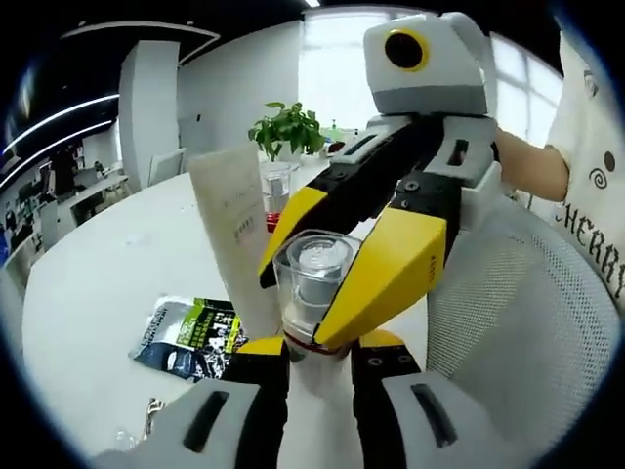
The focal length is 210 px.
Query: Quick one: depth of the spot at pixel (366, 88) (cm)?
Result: About 188.8 cm from the camera.
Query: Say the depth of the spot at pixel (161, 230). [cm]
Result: Maybe 39.4 cm.
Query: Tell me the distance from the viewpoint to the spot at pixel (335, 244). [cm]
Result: Roughly 8.0 cm from the viewpoint.
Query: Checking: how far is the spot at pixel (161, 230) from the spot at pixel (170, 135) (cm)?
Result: It's about 270.0 cm.
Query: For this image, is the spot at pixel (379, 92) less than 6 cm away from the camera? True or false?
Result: false
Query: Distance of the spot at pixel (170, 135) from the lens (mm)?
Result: Somewhere near 2062 mm.
